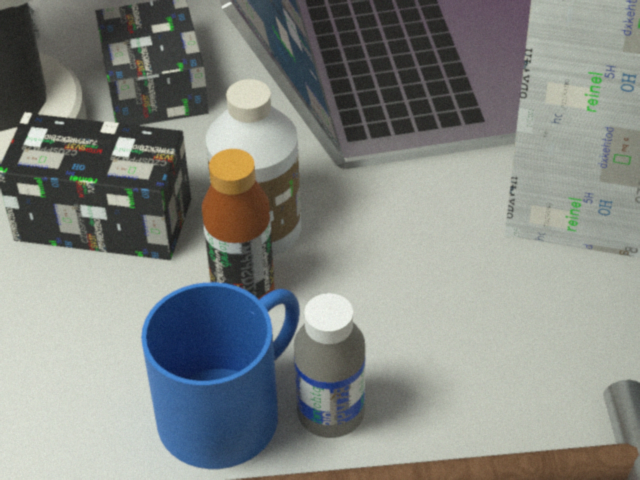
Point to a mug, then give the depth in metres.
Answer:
[209,350], 0.971 metres

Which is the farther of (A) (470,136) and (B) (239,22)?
(A) (470,136)

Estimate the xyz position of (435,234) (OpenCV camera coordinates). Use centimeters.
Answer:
(8.6, -0.4, 107.3)

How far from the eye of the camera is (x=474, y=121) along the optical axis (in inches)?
44.71

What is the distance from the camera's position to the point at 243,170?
0.940 metres

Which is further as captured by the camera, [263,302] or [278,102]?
[278,102]

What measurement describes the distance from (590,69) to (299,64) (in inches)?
10.28

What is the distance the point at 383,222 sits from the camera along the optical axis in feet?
3.551

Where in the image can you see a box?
(152, 62)

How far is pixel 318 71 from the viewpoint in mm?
1180

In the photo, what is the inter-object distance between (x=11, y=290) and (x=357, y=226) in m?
0.259

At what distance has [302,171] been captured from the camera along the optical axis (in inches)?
44.11

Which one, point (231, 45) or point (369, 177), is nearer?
point (369, 177)

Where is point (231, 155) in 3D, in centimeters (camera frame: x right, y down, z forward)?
(-5.9, -5.6, 95.0)

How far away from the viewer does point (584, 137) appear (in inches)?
38.58

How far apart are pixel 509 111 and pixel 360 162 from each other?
0.426 feet

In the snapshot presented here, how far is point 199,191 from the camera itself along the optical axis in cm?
110.8

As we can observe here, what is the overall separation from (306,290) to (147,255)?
0.400 feet

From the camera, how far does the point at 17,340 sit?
3.323ft
